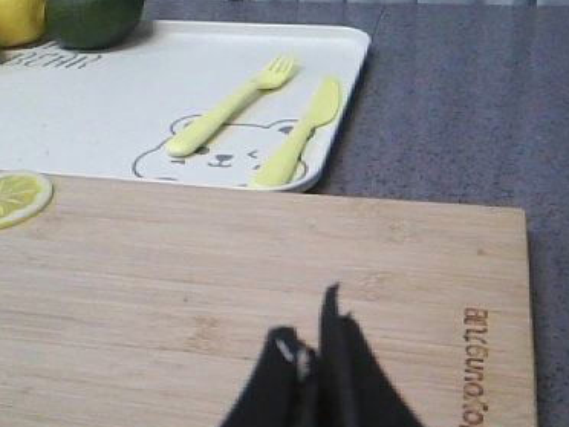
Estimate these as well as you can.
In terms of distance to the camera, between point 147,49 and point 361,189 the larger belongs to point 147,49.
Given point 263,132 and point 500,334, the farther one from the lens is point 263,132.
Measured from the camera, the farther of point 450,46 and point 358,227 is point 450,46.
